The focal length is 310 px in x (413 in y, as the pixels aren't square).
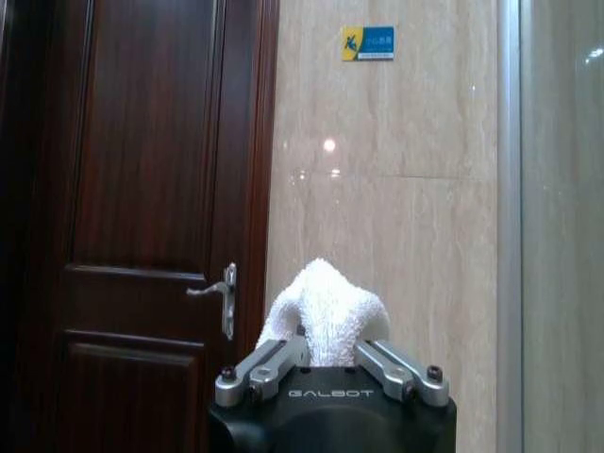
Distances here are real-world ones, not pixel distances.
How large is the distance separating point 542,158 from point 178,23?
1003mm

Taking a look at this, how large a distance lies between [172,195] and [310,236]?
0.434m

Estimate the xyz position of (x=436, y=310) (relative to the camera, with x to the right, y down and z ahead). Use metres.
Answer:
(0.291, 0.130, 0.668)

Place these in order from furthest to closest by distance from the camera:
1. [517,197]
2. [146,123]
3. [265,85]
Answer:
[146,123] > [265,85] > [517,197]

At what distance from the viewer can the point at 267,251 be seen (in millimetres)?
710

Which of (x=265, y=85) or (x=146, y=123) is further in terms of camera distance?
(x=146, y=123)

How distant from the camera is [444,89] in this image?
704 millimetres

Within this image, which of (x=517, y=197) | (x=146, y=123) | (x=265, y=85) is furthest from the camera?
(x=146, y=123)

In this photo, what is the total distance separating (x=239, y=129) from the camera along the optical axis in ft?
2.818

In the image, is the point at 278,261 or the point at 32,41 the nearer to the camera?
the point at 278,261

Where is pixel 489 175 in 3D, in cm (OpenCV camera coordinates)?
(41.5, -9.6, 67.8)

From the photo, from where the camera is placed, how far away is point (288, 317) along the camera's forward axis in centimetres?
20.5

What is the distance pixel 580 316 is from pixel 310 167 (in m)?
0.617

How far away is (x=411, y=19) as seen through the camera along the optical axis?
0.727m

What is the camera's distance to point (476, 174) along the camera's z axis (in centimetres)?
68.2

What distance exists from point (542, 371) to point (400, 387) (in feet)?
2.222

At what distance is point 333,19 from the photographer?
0.751 metres

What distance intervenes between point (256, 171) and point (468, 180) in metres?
0.488

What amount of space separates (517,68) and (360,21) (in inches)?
14.27

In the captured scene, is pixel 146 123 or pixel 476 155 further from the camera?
pixel 146 123

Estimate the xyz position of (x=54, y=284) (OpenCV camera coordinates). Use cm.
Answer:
(-74.0, 11.7, 88.6)

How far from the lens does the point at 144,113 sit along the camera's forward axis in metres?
0.902

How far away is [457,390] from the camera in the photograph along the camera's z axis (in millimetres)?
656
